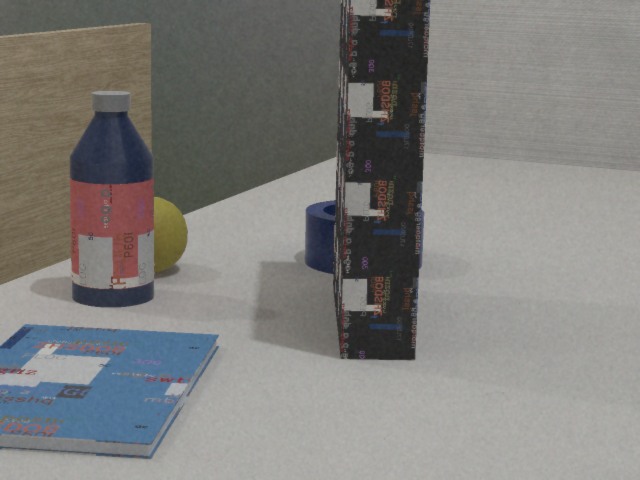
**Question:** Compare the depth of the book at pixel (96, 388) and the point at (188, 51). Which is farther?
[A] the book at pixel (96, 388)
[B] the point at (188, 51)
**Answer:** B

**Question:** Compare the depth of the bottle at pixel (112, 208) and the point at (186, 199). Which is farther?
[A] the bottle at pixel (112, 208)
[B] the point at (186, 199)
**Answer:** B

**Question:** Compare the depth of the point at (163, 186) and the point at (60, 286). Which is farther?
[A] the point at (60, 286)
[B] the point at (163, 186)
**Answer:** B

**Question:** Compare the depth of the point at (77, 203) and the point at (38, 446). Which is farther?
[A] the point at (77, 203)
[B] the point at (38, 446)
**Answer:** A

